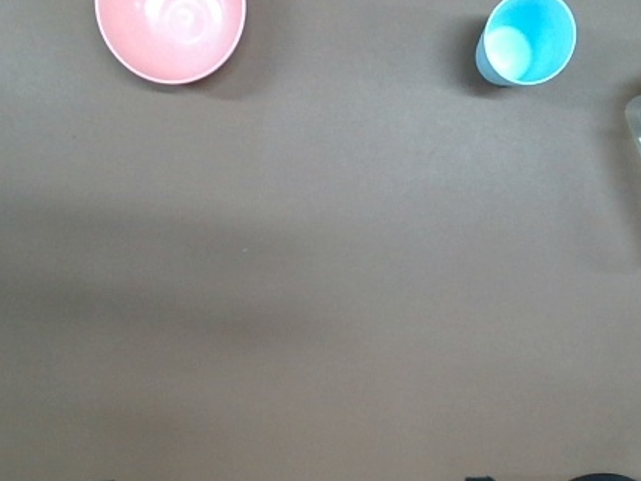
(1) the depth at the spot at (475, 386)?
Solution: 61.4 cm
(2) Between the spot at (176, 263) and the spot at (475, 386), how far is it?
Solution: 34.1 cm
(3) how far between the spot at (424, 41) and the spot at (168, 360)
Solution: 41.7 cm
